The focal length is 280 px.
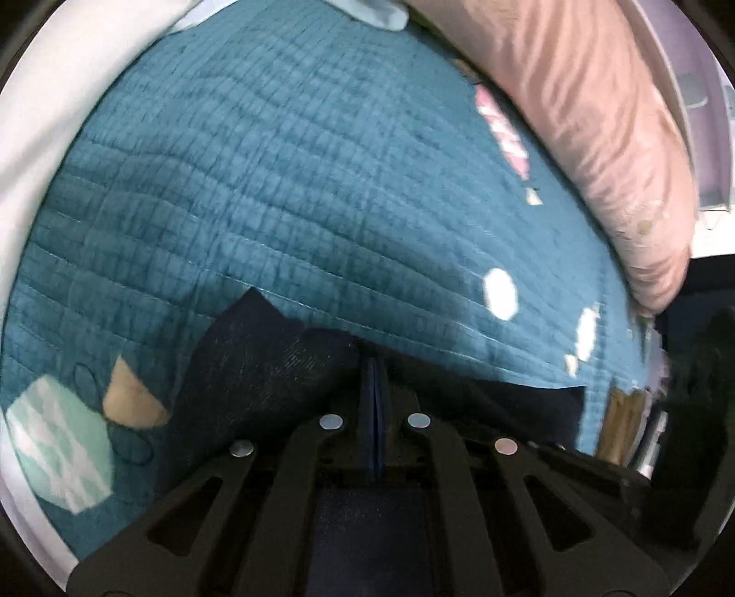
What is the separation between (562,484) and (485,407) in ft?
0.324

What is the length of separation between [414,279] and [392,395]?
93mm

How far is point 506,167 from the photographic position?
0.231 meters

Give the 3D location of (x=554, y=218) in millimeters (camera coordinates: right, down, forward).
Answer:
(221, -93, 274)

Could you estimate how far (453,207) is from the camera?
19.3 centimetres

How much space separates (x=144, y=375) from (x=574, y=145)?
1.258 ft

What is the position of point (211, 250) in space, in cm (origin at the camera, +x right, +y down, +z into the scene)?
(-7.4, -2.2, 11.8)

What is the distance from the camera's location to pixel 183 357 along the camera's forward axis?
10.7 cm

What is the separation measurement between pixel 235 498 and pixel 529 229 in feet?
0.975

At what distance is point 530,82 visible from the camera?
0.529ft

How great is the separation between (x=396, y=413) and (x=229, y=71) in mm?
201

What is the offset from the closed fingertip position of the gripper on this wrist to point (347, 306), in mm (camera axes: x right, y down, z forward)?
(-11, -29, 20)

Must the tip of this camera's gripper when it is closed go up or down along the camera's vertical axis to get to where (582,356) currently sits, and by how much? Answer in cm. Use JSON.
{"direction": "down", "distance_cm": 5.0}

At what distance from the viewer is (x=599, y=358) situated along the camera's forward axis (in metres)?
0.359

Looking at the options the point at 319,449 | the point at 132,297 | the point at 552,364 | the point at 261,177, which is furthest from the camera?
the point at 552,364

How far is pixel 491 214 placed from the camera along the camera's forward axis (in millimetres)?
214

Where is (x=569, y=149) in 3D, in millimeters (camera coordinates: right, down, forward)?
(212, -154, 210)

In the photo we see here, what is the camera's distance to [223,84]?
11.6 cm

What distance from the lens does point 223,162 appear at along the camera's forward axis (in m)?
0.120

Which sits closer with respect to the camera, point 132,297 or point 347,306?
point 132,297

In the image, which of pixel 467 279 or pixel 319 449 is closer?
pixel 319 449

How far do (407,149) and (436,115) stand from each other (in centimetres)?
5.6

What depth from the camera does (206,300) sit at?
0.379ft

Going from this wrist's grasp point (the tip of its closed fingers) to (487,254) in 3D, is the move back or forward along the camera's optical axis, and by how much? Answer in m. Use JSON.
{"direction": "forward", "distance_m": 0.078}

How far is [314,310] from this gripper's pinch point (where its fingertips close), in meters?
0.040

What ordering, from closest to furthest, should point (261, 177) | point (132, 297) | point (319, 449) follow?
point (319, 449)
point (132, 297)
point (261, 177)
